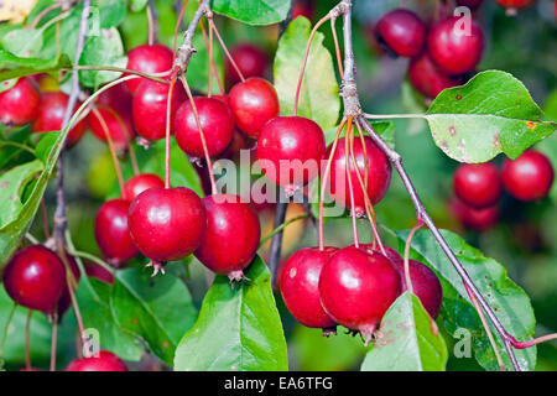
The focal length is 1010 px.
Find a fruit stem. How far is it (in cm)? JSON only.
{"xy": [365, 191], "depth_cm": 25.3}
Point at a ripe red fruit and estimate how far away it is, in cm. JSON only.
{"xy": [358, 288], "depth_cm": 23.6}
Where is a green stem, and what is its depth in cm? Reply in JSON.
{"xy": [282, 228], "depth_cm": 31.3}
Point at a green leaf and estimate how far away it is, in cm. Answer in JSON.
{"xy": [488, 287], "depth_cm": 28.7}
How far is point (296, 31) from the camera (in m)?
0.311
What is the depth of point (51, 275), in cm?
31.0
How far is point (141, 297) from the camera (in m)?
0.327
